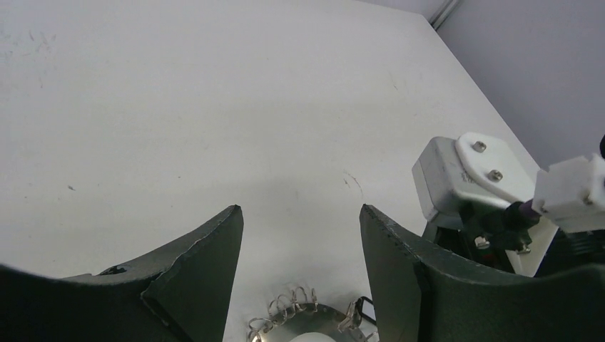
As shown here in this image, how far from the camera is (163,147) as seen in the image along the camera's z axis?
34.3cm

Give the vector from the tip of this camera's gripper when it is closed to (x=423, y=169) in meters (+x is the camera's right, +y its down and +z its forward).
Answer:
(0.061, -0.020, 0.008)

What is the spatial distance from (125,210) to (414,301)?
0.969 ft

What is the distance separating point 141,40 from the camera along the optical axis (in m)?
0.414

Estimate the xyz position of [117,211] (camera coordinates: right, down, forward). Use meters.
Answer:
(-0.179, 0.036, 0.290)

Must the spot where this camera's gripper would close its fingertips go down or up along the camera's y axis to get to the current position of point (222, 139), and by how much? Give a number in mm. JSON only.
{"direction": "up", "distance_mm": 61}

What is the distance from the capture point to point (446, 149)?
0.145 meters

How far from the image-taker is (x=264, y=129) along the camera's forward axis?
1.352ft

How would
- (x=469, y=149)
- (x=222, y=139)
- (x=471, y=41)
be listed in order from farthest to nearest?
(x=471, y=41), (x=222, y=139), (x=469, y=149)

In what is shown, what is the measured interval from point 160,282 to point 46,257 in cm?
26.6

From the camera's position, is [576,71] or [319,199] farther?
[576,71]

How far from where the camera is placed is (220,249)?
10.6cm

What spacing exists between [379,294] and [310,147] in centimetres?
32.3

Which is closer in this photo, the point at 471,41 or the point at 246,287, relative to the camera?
the point at 246,287

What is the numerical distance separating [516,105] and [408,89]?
0.324 m

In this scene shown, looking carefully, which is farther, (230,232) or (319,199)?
(319,199)

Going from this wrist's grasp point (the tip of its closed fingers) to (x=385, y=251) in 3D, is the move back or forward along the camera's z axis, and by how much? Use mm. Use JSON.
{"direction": "back", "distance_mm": 46}

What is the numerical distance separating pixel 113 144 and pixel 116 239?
10.5 cm

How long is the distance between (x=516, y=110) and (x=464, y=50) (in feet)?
0.723

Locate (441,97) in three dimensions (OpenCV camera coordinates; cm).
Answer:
(28.3, -15.9, 64.2)

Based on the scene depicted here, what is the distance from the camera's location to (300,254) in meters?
0.337

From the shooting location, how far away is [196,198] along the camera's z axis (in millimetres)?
326

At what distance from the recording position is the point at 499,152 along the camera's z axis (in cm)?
14.4

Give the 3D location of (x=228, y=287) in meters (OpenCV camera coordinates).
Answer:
(-0.030, 0.044, 0.119)

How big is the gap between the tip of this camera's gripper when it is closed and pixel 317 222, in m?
0.222

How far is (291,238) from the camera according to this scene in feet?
1.127

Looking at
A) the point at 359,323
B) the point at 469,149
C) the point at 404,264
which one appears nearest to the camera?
the point at 404,264
